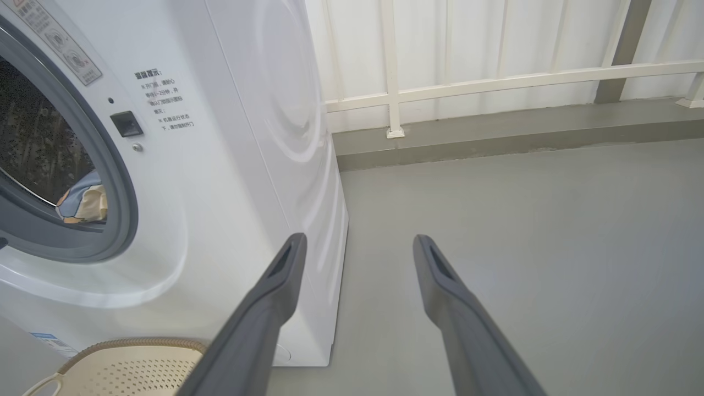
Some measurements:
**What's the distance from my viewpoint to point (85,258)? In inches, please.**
About 13.2 inches from the camera.

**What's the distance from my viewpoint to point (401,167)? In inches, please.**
About 37.2 inches from the camera.

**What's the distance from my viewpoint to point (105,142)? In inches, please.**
About 9.5 inches from the camera.

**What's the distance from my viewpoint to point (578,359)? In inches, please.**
About 14.7 inches from the camera.

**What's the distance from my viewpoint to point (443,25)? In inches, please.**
About 32.8 inches from the camera.

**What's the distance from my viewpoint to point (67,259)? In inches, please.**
About 13.3 inches from the camera.

